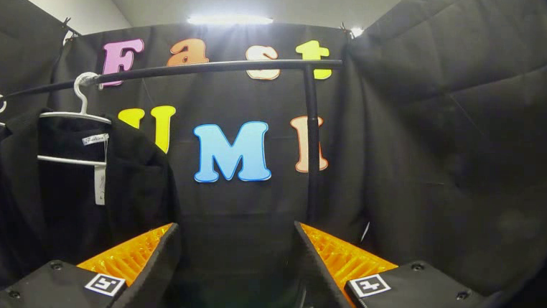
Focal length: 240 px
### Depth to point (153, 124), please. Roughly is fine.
About 92 cm.

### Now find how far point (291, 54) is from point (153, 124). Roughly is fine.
About 76 cm.

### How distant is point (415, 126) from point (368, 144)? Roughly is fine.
About 24 cm.

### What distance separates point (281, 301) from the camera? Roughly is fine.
About 89 cm.

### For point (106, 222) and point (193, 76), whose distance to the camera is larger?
Point (193, 76).

